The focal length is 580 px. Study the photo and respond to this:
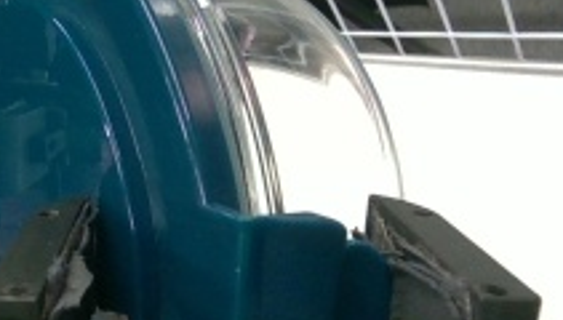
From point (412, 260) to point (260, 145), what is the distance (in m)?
0.027

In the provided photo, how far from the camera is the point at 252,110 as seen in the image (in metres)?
0.085

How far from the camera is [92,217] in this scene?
9.2 centimetres

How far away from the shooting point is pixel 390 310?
8.7cm

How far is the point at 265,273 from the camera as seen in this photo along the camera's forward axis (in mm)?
71

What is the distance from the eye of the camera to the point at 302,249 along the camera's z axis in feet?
0.241

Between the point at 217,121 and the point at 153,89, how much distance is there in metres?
0.011

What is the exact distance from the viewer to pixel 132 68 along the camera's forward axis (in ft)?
0.286

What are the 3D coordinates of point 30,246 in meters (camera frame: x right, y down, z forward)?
(-0.034, 0.012, 0.073)

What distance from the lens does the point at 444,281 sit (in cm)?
7.6

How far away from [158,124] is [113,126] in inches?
0.51

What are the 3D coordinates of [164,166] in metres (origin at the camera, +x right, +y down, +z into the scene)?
(-0.017, 0.001, 0.082)

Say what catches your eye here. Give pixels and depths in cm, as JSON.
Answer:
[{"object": "container", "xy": [97, 89], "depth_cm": 9.5}]

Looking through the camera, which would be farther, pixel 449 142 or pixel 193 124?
pixel 449 142

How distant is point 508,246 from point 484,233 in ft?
0.057

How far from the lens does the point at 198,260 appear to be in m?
0.076
